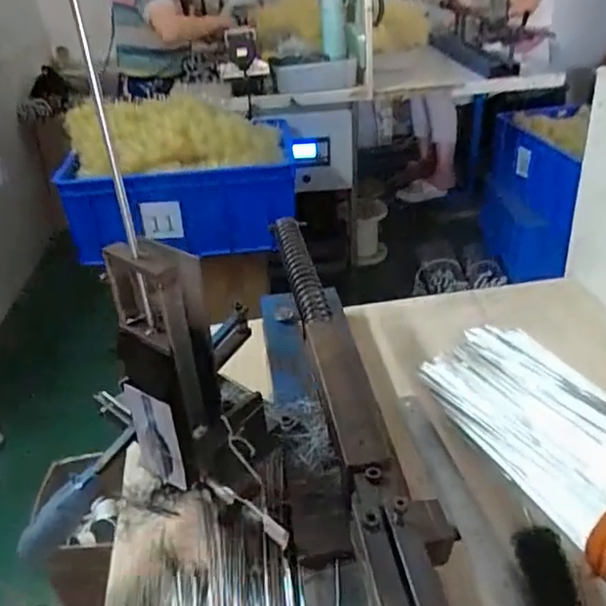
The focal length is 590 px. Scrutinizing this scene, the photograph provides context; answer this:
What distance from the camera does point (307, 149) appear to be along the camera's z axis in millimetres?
2091

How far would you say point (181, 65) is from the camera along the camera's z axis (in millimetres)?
2081

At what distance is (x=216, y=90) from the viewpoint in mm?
2078

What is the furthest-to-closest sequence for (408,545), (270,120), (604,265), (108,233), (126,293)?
(270,120), (108,233), (604,265), (126,293), (408,545)

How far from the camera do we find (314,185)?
7.132 ft

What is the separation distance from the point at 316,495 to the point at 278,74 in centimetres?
167.3

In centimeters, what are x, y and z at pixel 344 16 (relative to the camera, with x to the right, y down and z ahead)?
(14.9, -101.8, 208.1)

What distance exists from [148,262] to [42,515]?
227 mm

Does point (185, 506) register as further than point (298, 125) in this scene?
No

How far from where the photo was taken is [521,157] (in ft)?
8.289

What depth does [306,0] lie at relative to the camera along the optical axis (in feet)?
6.525

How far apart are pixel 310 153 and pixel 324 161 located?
57 mm

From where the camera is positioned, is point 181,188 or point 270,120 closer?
point 181,188

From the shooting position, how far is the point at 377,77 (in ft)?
7.613

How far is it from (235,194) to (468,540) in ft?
4.146

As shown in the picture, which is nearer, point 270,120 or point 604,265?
point 604,265

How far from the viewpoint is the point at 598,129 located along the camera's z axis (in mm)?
726

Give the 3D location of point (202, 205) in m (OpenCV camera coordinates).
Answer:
(-0.284, -0.275, 1.659)

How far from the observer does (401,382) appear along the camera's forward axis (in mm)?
702

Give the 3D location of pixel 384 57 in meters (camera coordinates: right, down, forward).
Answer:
(0.329, -0.983, 2.350)

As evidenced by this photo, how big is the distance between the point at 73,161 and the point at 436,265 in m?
1.570

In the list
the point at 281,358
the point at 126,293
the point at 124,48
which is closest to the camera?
the point at 126,293

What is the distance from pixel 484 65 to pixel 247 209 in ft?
4.129
